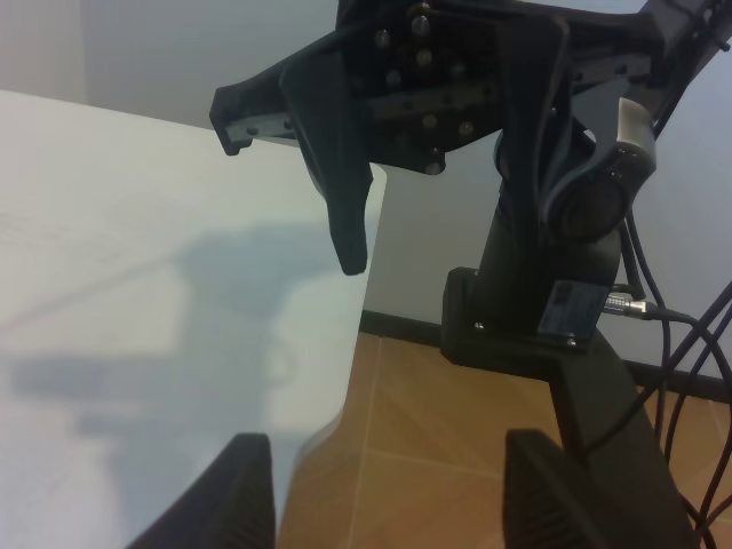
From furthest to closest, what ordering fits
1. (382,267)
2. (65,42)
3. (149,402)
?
1. (382,267)
2. (65,42)
3. (149,402)

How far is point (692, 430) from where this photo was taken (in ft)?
4.907

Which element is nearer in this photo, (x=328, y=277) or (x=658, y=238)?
(x=328, y=277)

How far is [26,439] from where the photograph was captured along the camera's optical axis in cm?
35.5

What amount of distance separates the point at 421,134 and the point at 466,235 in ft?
3.225

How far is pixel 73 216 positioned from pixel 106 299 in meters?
0.096

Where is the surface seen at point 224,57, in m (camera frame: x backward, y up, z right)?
(-0.964, 0.294, -0.193)

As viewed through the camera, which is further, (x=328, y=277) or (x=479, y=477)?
(x=479, y=477)

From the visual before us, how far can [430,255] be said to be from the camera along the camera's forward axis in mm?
1273

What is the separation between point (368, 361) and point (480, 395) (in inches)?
9.04

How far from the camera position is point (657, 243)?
123.3cm

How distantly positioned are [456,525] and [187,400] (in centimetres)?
84.4

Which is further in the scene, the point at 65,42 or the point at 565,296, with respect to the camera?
the point at 65,42

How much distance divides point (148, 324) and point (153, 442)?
9.1 cm

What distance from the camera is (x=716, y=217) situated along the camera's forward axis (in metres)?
1.189

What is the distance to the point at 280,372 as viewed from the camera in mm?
421

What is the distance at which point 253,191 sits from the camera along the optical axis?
22.73 inches

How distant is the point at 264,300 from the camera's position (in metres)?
0.471

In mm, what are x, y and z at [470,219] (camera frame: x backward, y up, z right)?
(-1206, 90, 184)

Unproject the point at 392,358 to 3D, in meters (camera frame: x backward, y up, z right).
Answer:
(-1.405, -0.177, 0.057)

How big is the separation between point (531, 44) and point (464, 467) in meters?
1.089

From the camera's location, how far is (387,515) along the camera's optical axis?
1118 mm

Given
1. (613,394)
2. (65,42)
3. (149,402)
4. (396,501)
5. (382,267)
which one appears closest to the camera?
(149,402)
